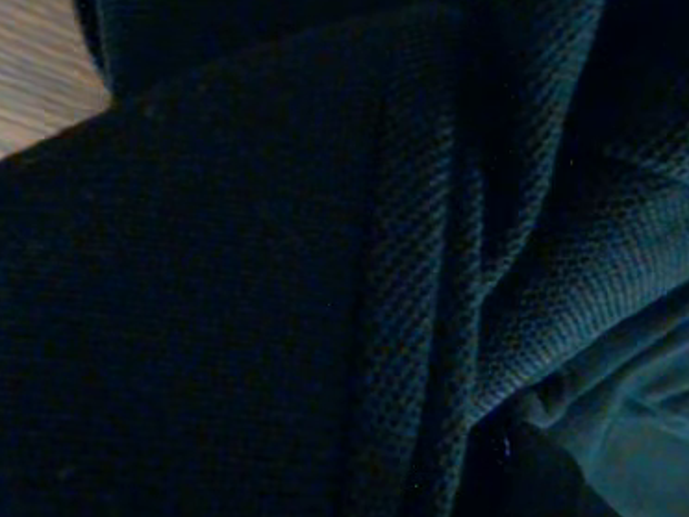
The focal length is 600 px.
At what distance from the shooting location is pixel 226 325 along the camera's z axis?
7.0 cm

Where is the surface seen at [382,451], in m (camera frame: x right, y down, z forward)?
(0.004, 0.021, 0.068)

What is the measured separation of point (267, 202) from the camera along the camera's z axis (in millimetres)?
77

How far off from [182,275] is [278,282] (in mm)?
12

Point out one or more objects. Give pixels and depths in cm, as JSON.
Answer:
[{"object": "black garment", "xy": [275, 236], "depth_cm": 7.6}]

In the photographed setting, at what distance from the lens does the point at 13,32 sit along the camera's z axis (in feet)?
0.43

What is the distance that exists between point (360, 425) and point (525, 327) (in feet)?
0.14

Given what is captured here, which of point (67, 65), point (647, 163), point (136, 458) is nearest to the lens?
point (136, 458)

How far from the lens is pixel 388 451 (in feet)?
0.22

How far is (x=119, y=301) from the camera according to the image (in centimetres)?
6.8

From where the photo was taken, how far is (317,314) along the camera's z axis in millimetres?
73

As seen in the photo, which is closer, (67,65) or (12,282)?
(12,282)

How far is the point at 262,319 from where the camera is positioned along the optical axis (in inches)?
2.82

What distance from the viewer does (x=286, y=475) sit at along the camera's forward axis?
66 mm

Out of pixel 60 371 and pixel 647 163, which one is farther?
pixel 647 163

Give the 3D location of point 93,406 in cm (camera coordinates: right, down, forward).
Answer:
(-2.7, 1.6, 6.3)
